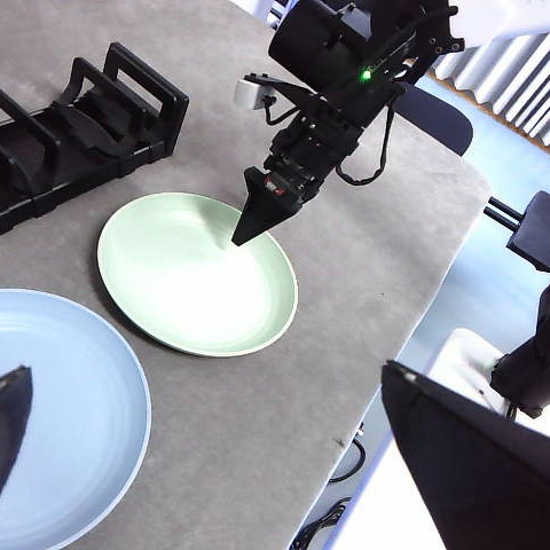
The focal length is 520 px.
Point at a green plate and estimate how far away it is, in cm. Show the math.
Position in the image: (175, 276)
Edges: (115, 212), (278, 339)
Size in pixels = √((278 - 115)² + (339 - 212)²) = 207 px
Physical size ≈ 20.2 cm
Distance from the camera = focal length · physical size / size in pixels = 520 · 20.2 / 207 = 50.7 cm
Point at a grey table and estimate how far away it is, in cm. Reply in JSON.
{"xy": [348, 344], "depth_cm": 52.9}
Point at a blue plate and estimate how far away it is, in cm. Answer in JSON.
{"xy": [68, 413], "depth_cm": 38.9}
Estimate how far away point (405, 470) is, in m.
0.46
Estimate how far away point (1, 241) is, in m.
0.48
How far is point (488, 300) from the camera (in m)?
1.93
